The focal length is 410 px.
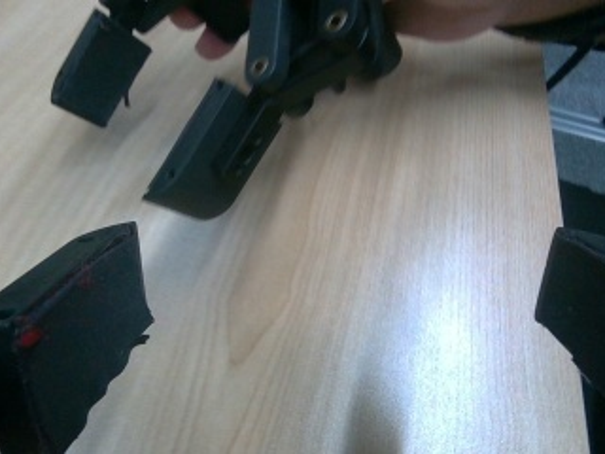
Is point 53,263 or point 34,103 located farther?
point 34,103

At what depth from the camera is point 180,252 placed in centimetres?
17.4

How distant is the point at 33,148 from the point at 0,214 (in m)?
0.04

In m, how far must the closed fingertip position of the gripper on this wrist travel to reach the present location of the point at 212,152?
0.04

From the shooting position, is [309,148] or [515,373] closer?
[515,373]

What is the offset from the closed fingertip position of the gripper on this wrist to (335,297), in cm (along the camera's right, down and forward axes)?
(0.4, 2.1, 5.3)

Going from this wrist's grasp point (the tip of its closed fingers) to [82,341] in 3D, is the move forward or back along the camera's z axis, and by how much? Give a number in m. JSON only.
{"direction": "back", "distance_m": 0.045}

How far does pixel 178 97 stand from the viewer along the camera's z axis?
22.6cm

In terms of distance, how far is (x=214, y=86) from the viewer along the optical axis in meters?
0.11

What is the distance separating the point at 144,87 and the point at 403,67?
0.15 m

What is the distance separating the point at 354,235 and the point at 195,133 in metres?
0.09

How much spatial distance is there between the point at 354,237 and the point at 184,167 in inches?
3.70

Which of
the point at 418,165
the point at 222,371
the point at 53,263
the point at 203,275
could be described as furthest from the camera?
the point at 418,165

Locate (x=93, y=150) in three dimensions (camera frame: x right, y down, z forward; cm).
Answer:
(-10.3, -3.8, 20.2)

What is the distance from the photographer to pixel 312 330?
15.9 cm

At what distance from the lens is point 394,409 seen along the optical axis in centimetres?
14.5

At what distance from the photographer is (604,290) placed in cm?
7.4

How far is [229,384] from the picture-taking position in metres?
0.15

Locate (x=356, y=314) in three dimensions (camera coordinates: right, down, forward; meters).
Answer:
(0.021, 0.035, 0.164)

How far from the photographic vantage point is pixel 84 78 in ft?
0.53

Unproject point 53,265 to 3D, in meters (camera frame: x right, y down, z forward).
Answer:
(-0.043, 0.007, 0.070)

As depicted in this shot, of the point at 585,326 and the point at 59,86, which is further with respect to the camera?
the point at 59,86

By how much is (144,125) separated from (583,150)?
1.10 meters

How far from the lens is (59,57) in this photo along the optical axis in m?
0.24

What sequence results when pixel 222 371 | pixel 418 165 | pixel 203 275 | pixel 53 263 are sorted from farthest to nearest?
pixel 418 165 > pixel 203 275 > pixel 222 371 > pixel 53 263

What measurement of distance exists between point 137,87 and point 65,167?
0.06 metres

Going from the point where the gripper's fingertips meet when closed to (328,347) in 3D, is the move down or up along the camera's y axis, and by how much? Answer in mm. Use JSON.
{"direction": "down", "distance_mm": 38}
